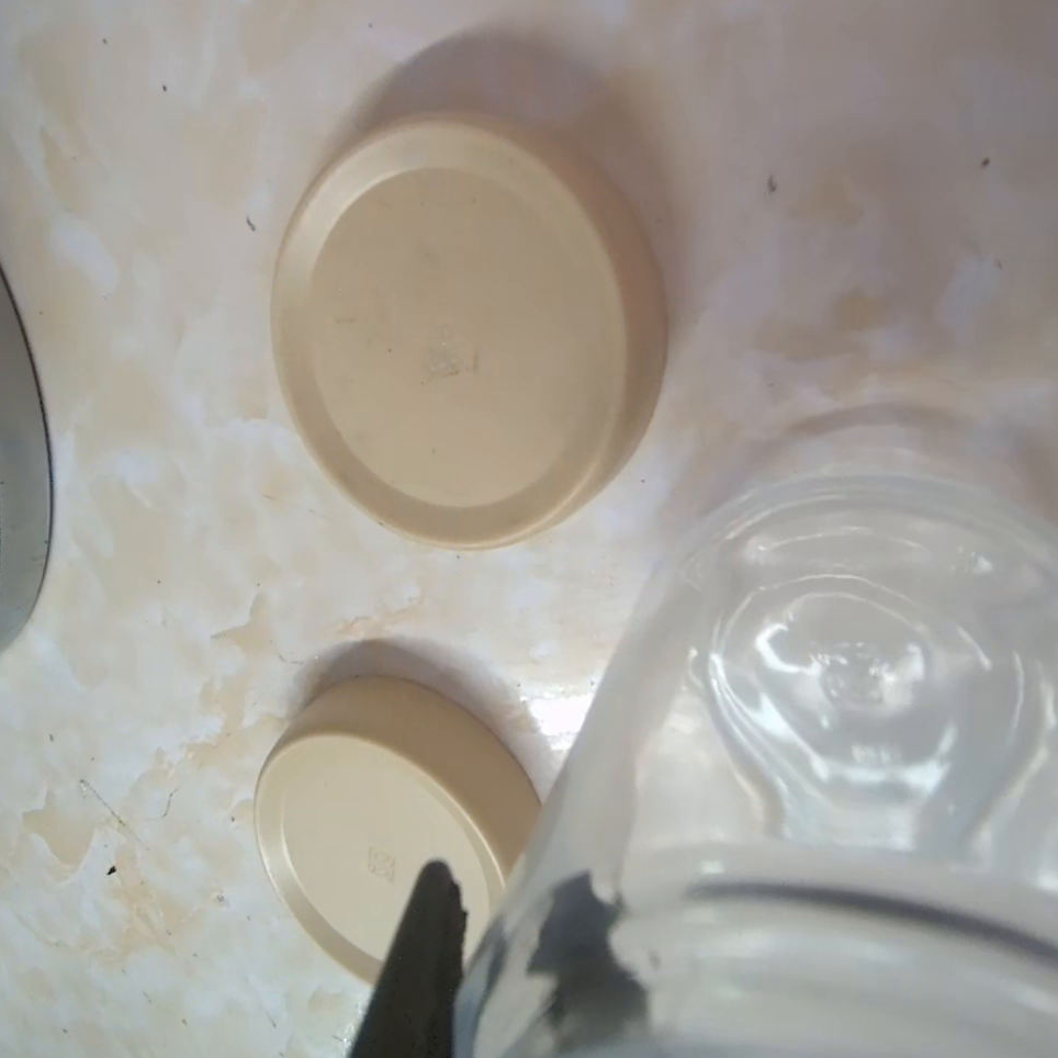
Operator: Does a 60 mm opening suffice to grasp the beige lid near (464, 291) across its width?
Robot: no
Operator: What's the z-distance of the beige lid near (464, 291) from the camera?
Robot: 146 mm
